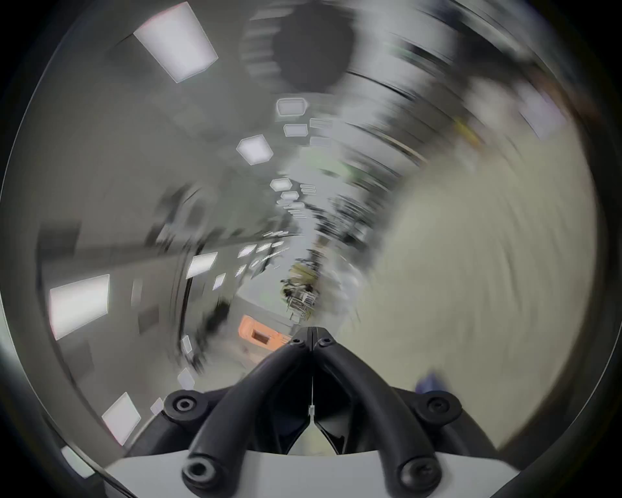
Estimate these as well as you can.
Is the point at (354, 349) nearer to the camera than the point at (414, 373), or the other way round?
Answer:
The point at (414, 373), it seems.
What distance is the point at (450, 123) from the camera at? Roughly is fine.
Answer:
I'd say 66 cm.
what is distance of the point at (391, 369) to the camera
Roughly is fine.
Answer:
About 53 cm.
Depth reading at the point at (438, 251)? Roughly is fine.
Answer:
It's about 55 cm away.
Of the two, the point at (419, 289) and the point at (406, 351), which is closest to the camera?
Answer:
The point at (406, 351) is closer.
